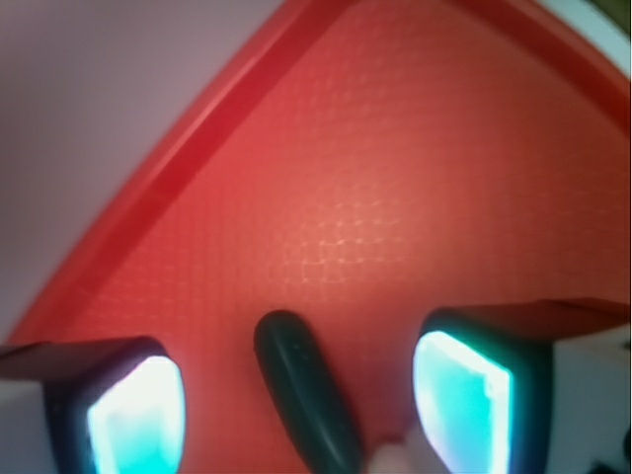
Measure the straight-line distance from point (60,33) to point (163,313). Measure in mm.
Close to 201 mm.

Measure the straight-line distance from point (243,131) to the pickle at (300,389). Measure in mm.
Close to 127 mm.

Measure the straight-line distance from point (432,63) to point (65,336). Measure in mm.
Close to 248 mm.

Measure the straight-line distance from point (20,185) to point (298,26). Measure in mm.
Close to 195 mm.

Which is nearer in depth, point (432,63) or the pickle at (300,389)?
Should be the pickle at (300,389).

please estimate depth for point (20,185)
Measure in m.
Maybe 0.194 m.

